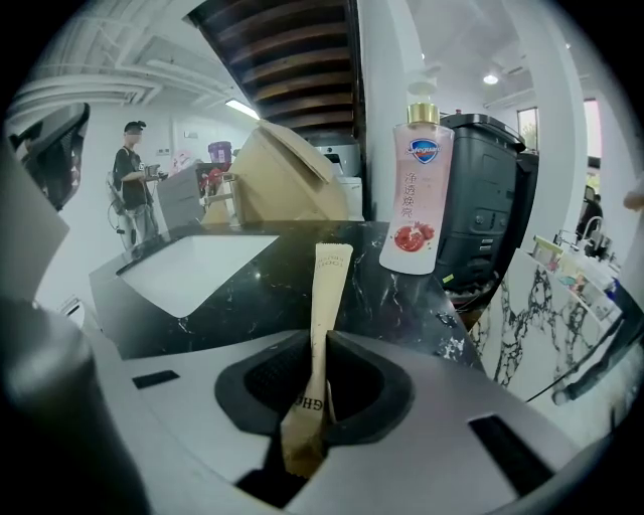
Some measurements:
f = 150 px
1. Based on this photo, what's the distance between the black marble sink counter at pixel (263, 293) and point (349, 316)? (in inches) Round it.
Just about 4 in.
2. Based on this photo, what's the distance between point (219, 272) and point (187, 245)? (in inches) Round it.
Just about 11 in.
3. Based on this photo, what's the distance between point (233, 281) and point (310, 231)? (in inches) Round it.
Just about 9 in.
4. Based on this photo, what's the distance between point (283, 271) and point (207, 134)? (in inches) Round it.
Just about 143 in.
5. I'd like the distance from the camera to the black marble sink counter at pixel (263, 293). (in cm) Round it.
I'd say 18 cm.
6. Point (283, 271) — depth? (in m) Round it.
0.22 m or so.
